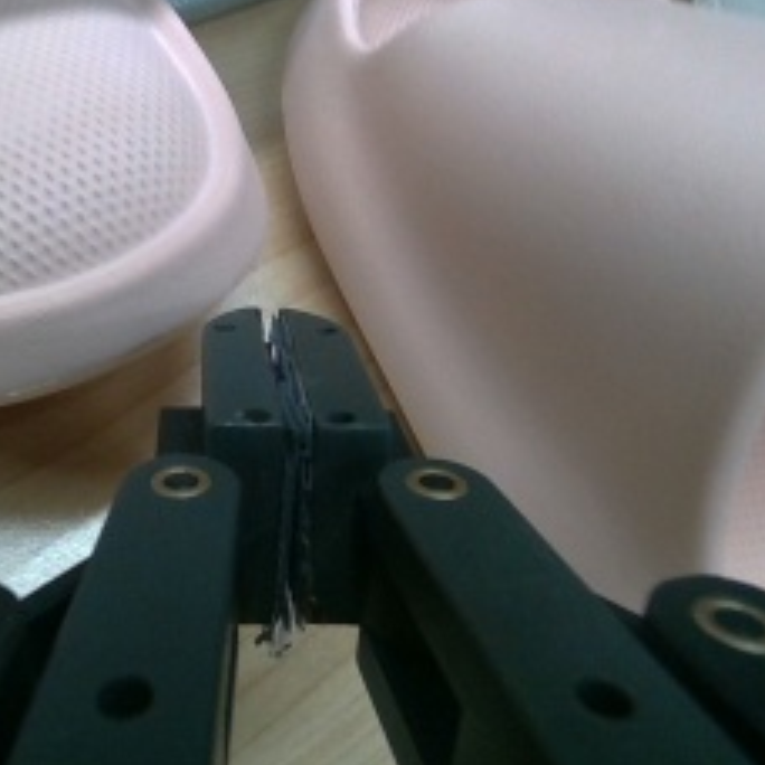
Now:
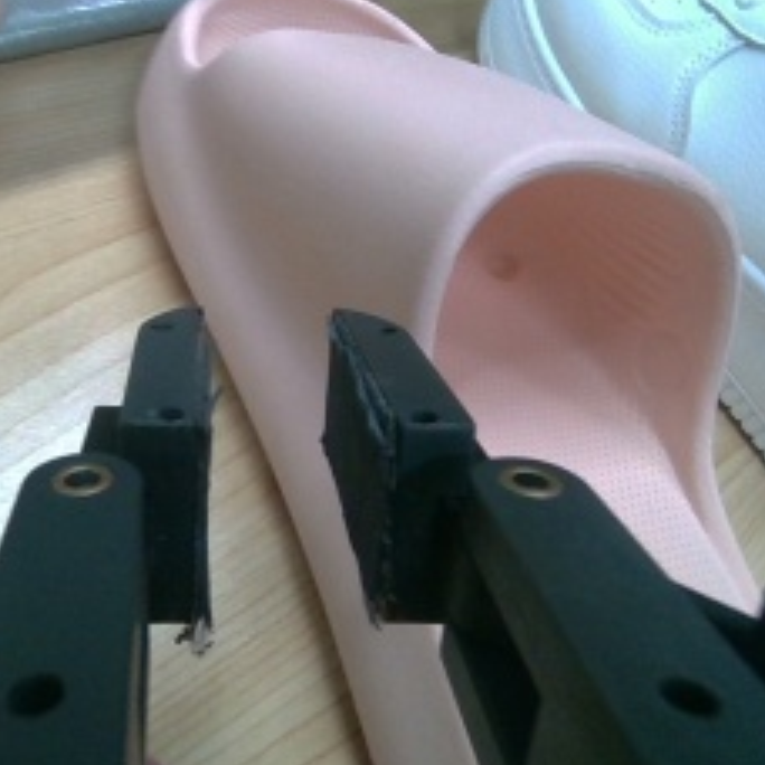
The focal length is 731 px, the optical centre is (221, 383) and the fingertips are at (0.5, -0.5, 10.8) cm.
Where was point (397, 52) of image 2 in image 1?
[655, 15]
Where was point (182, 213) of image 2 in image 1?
[349, 237]
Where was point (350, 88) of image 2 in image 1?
[604, 82]
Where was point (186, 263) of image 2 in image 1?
[356, 294]
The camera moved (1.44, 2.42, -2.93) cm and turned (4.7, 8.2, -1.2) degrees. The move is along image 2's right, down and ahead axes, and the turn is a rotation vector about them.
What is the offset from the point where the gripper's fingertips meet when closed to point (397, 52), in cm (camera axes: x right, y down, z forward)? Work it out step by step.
Match in image 1: (655, 15)
Lens distortion: small
Corrected for the turn = (655, 15) rotated by (-4.7, -8.2, 1.2) degrees = (518, 116)
Shift in x = 518 − 397 = 121 px
Pixels from centre = 518 − 221 = 297 px
Depth = (focal length × move right − pixels from centre × move ahead) ÷ shift = (731 × 1.44 − 297 × (-2.93)) ÷ 121 = (1052.64 − (-870.21)) ÷ 121 = 1922.85 ÷ 121 = 15.9 cm
Right of the camera = (x − centre x) × depth ÷ focal length = (397 − 221) × 15.9 ÷ 731 = 3.8 cm
Down from the camera = (y − centre y) × depth ÷ focal length = (52 − 383) × 15.9 ÷ 731 = -7.2 cm
From the fingertips = (right, down, depth) − fingertips = (3.8, -7.2, 15.9) − (0.5, -0.5, 10.8) = (3.3, -6.7, 5.1) cm
Would closing now pinch that exact spot? no
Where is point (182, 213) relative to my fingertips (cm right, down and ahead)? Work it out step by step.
Match in image 1: (349, 237)
Lens distortion: small
Corrected for the turn = (349, 237) rotated by (-4.7, -8.2, 1.2) degrees = (244, 302)
Shift in y = 302 − 213 = 89 px
Pixels from centre = 302 − 383 = -81 px
Depth = (focal length × move down − pixels from centre × move ahead) ÷ shift = (731 × 2.42 − (-81) × (-2.93)) ÷ 89 = (1769.02 − 237.33) ÷ 89 = 1531.69 ÷ 89 = 17.2 cm
Right of the camera = (x − centre x) × depth ÷ focal length = (182 − 221) × 17.2 ÷ 731 = -0.9 cm
Down from the camera = (y − centre y) × depth ÷ focal length = (213 − 383) × 17.2 ÷ 731 = -4.0 cm
From the fingertips = (right, down, depth) − fingertips = (-0.9, -4.0, 17.2) − (0.5, -0.5, 10.8) = (-1.4, -3.5, 6.4) cm
Would closing now pinch that exact spot? no
